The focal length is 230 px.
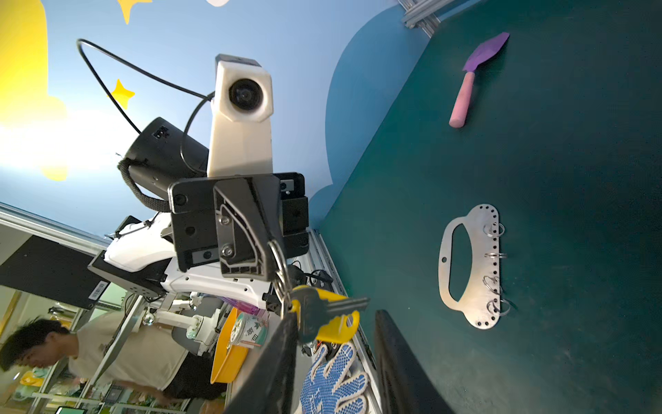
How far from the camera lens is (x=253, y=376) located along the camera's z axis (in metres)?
0.061

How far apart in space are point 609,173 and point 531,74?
0.200 metres

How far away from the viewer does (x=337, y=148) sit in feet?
2.494

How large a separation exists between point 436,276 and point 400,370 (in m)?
0.318

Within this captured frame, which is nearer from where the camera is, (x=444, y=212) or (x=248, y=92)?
(x=248, y=92)

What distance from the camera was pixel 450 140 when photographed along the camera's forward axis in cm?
44.4

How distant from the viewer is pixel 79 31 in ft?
1.728

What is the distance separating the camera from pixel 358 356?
404mm

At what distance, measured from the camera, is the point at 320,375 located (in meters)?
0.433

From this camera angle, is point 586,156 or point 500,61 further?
point 500,61

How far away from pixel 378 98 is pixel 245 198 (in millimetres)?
694

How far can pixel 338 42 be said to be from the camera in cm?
68.1

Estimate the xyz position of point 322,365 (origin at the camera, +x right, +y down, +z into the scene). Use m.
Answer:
(-0.022, 0.313, 0.440)

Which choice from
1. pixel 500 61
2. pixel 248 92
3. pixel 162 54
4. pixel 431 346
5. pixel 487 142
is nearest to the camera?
pixel 248 92

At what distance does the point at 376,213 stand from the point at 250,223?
0.434 metres

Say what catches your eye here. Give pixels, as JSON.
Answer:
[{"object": "keys", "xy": [322, 308]}]

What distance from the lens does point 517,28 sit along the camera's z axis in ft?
1.411

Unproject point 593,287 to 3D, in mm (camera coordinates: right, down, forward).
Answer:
(237, 85, 211)
